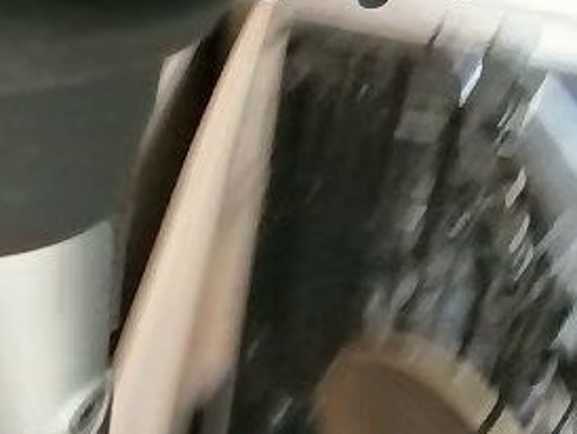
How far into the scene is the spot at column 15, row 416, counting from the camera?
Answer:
roughly 9cm
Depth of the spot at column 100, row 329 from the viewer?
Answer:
roughly 9cm
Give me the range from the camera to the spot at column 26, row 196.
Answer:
roughly 7cm
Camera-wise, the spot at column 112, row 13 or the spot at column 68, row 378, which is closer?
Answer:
the spot at column 112, row 13
